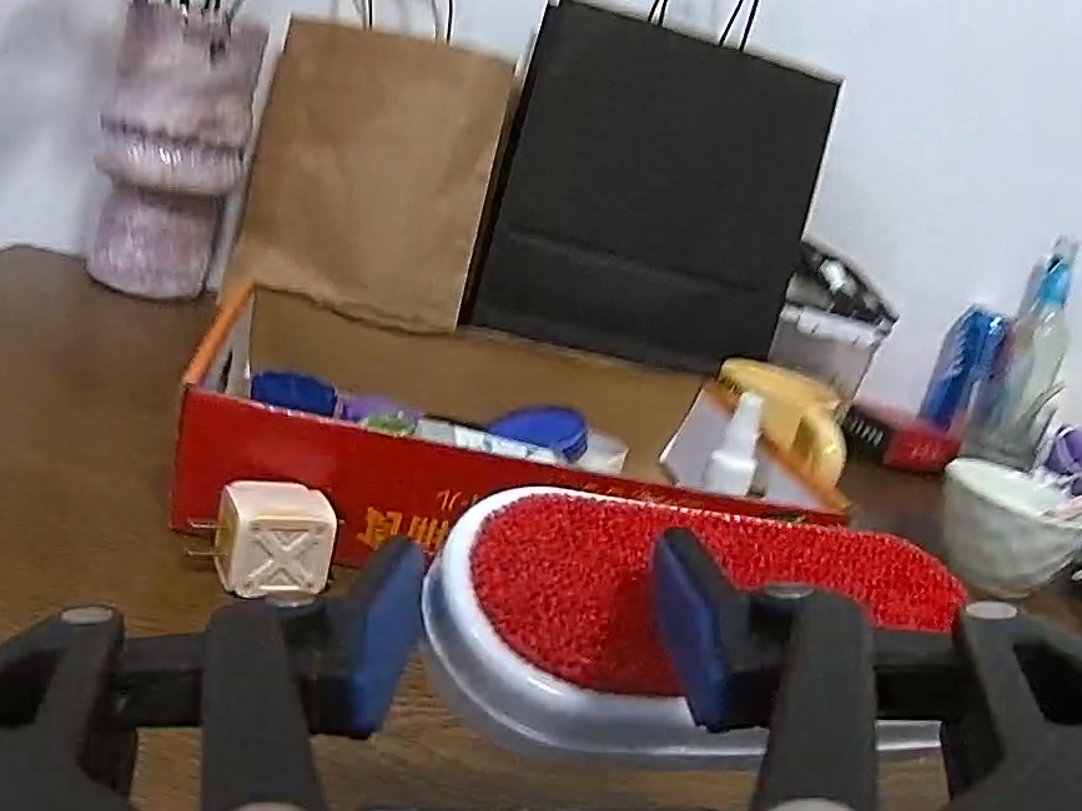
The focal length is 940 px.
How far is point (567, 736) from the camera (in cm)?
13.7
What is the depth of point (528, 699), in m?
0.136
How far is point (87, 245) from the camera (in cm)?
81.5
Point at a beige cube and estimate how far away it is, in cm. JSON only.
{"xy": [273, 528], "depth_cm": 35.5}
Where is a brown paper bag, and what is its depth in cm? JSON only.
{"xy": [377, 145], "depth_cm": 76.3}
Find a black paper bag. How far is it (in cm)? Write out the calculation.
Pixel: (648, 207)
Opposite edges: (516, 107), (815, 182)
Size in the image = sqrt((815 - 516)^2 + (182 - 107)^2) = 308 px
True size ≈ 25.7 cm
Distance from the camera = focal length * true size / size in the image = 940 * 25.7 / 308 = 78.4 cm
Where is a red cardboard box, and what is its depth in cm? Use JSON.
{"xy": [385, 483], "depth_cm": 39.8}
